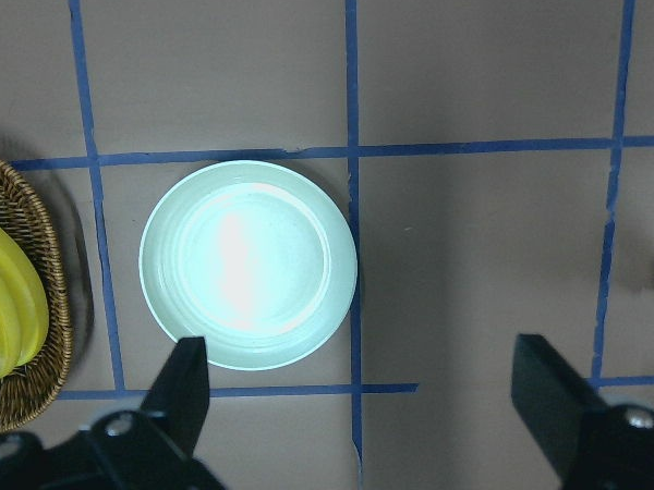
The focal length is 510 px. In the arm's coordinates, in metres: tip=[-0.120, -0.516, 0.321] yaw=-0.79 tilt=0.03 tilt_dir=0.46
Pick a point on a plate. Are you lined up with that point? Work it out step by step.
Plate: at (250, 258)
Where the gripper would land: (340, 211)
Error right in the picture ≈ -0.084 m
Error up in the picture ≈ -0.046 m
Picture right, in the arm's axes = (cos(yaw), sin(yaw)) = (cos(-0.79), sin(-0.79)) = (0.704, -0.710)
Picture up, in the arm's axes = (-sin(yaw), cos(yaw)) = (0.710, 0.704)
Move = error right · picture right + error up · picture up = -0.084 · (0.704, -0.710) + (-0.046) · (0.710, 0.704) = (-0.092, 0.027) m
Goal = tip + move = (-0.120, -0.516) + (-0.092, 0.027) = (-0.212, -0.489) m
Distance to move = √((-0.092)² + 0.027²) = 0.096 m
Lined up (within 0.02 m)? 0.096 ≥ 0.02, so no
